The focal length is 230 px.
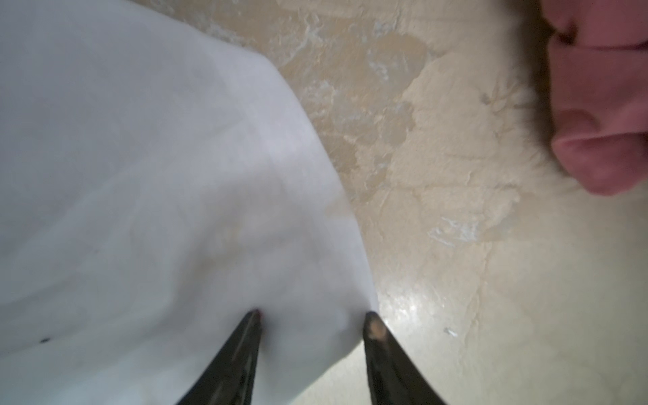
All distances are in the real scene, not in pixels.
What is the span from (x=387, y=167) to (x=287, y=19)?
0.246 feet

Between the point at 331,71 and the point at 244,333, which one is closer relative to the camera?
the point at 244,333

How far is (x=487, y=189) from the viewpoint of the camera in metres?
0.108

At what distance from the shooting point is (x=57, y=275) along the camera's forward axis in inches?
3.65

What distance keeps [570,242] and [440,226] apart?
6.7cm

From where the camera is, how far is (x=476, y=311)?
112mm

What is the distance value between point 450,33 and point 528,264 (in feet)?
0.360

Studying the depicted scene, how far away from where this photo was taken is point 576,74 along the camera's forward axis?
83 millimetres

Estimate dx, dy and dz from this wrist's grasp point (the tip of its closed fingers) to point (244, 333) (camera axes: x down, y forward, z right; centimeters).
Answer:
(-0.7, -1.6, -2.2)

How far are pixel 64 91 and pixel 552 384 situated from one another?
258 millimetres

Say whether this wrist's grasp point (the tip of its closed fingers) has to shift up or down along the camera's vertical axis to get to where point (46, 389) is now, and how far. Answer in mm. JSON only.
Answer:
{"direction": "down", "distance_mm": 26}

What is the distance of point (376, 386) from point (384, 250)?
4.9 centimetres

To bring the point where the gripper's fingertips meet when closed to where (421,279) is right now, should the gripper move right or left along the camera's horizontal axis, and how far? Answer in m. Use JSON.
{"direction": "right", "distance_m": 0.054}

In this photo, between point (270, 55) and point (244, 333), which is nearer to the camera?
point (244, 333)

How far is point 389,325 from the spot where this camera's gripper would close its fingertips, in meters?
0.043

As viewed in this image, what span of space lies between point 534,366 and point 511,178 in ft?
0.297

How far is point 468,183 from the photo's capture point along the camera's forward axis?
107mm

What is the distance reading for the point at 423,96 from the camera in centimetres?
10.4

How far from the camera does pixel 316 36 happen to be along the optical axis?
100 mm

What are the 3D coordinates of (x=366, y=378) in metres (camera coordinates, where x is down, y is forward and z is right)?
(0.084, 0.111, 0.027)

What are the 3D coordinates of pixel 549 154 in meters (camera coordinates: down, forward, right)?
(-0.018, 0.108, 0.114)

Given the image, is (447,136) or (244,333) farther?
(447,136)

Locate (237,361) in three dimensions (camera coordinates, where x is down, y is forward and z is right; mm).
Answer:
(46, 68, -22)

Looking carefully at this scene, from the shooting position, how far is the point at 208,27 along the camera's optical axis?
9.7 centimetres

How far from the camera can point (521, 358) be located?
11.5 centimetres
